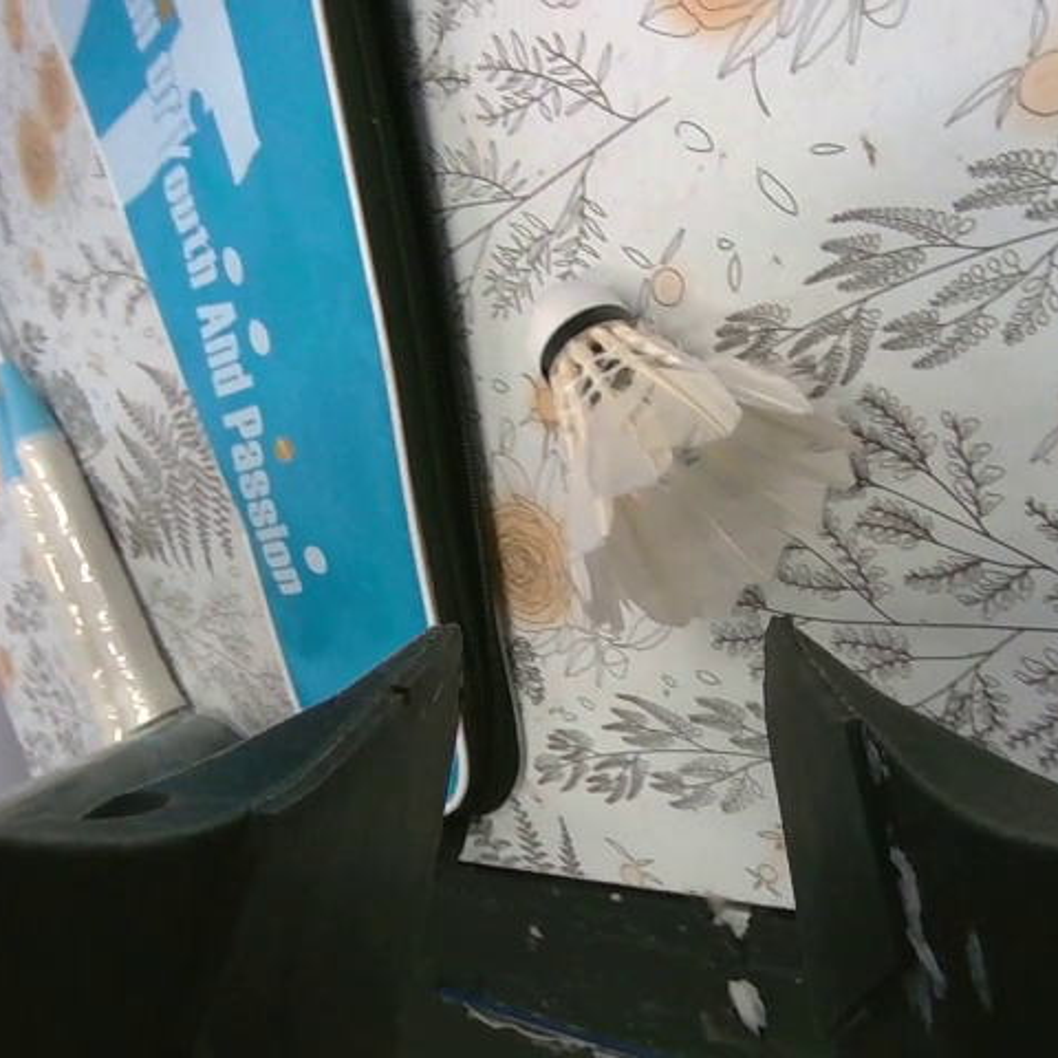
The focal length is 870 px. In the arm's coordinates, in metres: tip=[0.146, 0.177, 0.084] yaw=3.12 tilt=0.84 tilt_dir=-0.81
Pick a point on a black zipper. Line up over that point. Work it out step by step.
Black zipper: at (371, 54)
Going straight down, the gripper lands at: (809, 544)
Error right in the image ~ -0.125 m
Error up in the image ~ 0.116 m
Image right, in the arm's axes = (cos(yaw), sin(yaw)) = (cos(3.12), sin(3.12)) = (-1.000, 0.022)
Image up, in the arm's axes = (-sin(yaw), cos(yaw)) = (-0.022, -1.000)
Move = error right * image right + error up * image up = -0.125 * (-1.000, 0.022) + 0.116 * (-0.022, -1.000) = (0.122, -0.119) m
New position = tip + move = (0.146, 0.177) + (0.122, -0.119) = (0.268, 0.058) m
Distance to move = sqrt(0.122**2 + (-0.119)**2) = 0.170 m
Lined up to begin with (within 0.02 m)? 0.170 >= 0.02, so no
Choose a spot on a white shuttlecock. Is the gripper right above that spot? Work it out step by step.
White shuttlecock: at (704, 468)
Going straight down, the gripper lands at: (809, 544)
Error right in the image ~ -0.028 m
Error up in the image ~ 0.014 m
Image right, in the arm's axes = (cos(yaw), sin(yaw)) = (cos(3.12), sin(3.12)) = (-1.000, 0.022)
Image up, in the arm's axes = (-sin(yaw), cos(yaw)) = (-0.022, -1.000)
Move = error right * image right + error up * image up = -0.028 * (-1.000, 0.022) + 0.014 * (-0.022, -1.000) = (0.028, -0.015) m
New position = tip + move = (0.146, 0.177) + (0.028, -0.015) = (0.174, 0.162) m
Distance to move = sqrt(0.028**2 + (-0.015)**2) = 0.032 m
Lined up (within 0.02 m)? 0.032 >= 0.02, so no
